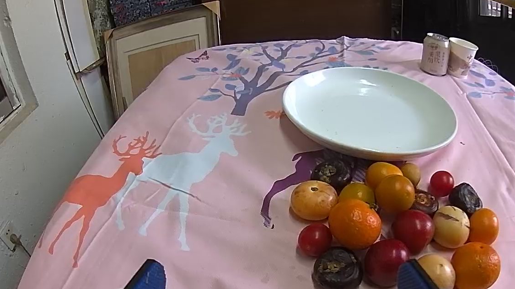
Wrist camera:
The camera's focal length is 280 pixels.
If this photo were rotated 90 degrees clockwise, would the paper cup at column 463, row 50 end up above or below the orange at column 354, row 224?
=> Below
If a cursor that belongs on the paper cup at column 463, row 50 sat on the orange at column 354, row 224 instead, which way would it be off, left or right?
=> Left
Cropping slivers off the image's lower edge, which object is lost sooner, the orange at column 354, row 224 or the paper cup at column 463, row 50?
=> The orange
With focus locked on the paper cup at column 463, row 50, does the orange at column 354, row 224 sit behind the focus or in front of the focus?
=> In front of the focus
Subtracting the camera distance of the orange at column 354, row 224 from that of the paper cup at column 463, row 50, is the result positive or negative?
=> Positive
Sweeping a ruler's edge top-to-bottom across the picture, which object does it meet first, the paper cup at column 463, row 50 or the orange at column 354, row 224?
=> The paper cup
